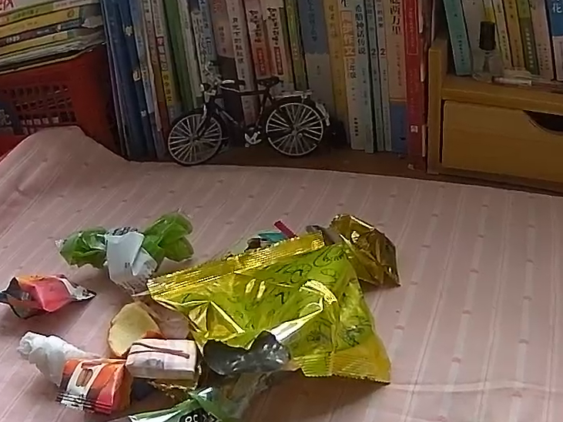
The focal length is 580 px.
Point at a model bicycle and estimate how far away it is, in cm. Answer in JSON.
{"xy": [293, 122], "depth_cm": 59.5}
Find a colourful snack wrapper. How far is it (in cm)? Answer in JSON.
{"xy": [31, 296], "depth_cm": 41.7}
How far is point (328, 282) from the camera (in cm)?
35.0
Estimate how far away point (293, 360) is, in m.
0.32
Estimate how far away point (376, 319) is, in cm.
40.7
